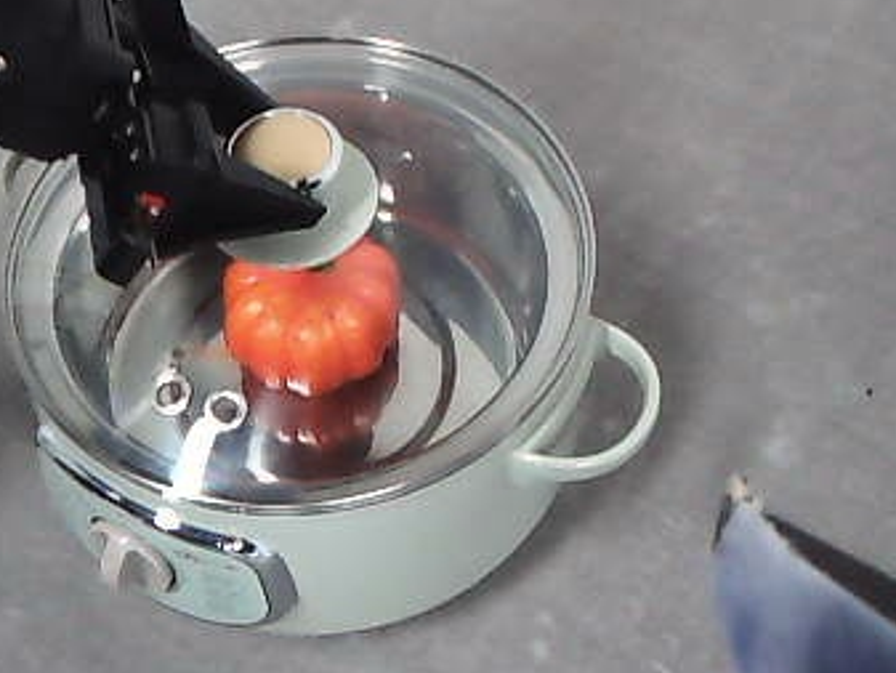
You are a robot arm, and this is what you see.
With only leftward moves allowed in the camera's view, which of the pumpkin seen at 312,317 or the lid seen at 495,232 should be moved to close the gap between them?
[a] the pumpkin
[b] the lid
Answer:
b
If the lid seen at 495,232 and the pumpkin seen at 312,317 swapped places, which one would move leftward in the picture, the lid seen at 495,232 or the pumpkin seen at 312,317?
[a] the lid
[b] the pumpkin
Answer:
a
